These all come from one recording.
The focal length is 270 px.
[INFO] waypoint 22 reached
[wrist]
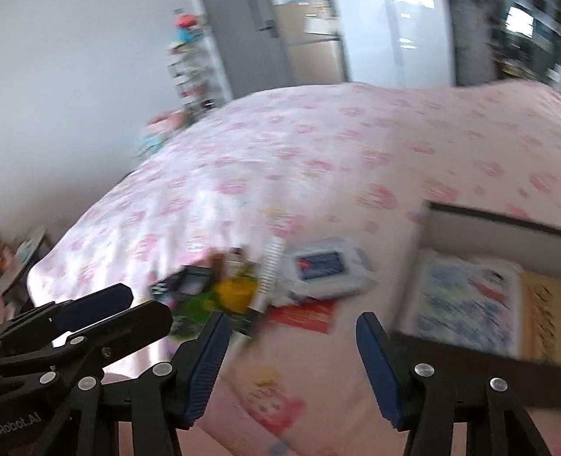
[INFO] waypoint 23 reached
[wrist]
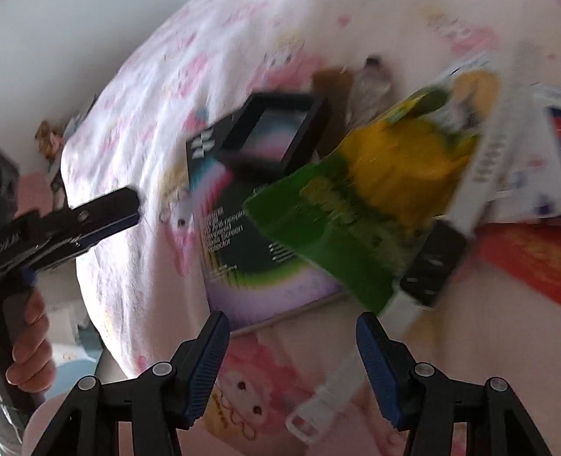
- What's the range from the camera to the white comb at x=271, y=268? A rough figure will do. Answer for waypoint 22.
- About 39 cm from the camera.
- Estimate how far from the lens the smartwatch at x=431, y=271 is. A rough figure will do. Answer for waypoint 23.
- Close to 10 cm.
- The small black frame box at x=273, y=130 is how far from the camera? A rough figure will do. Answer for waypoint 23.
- That's 18 cm.
